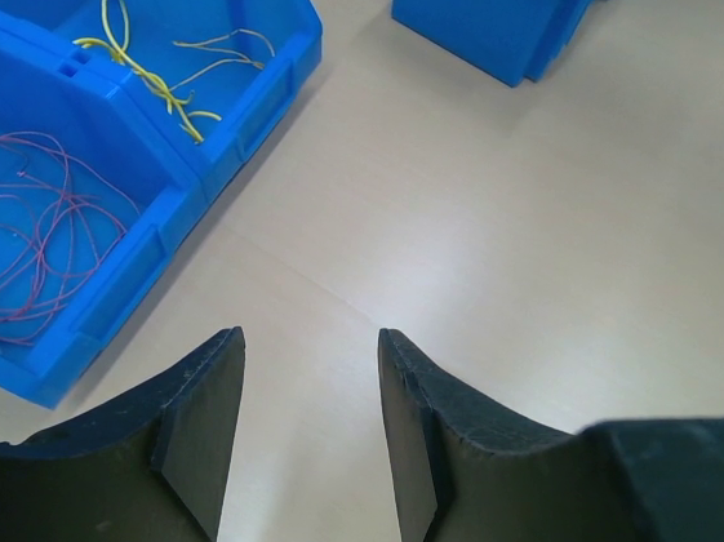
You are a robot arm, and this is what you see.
[INFO] the small blue bin at (47, 4) left or right of hand: left
[INFO] the small blue bin at (47, 4) depth along approach from fingertips: 13.6 inches
